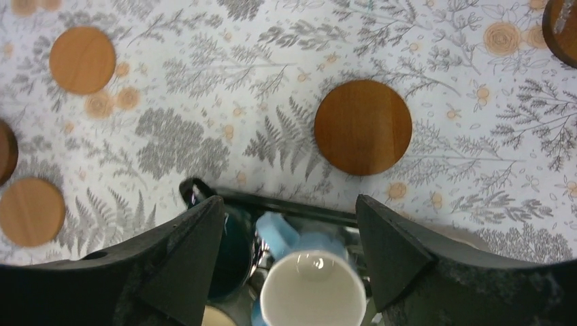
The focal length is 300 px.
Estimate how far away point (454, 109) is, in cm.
33.3
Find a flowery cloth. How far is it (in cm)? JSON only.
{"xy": [231, 64], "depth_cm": 36.3}
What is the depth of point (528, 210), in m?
0.32
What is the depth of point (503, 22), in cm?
33.1
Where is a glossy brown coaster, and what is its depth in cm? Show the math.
Pixel: (363, 127)
Edge pixels: (314, 127), (411, 127)
Apparent size = 411 - 314 = 97 px
Real size: about 10.8 cm
Distance from the camera = focal length * real size / apparent size = 300 * 10.8 / 97 = 33.4 cm
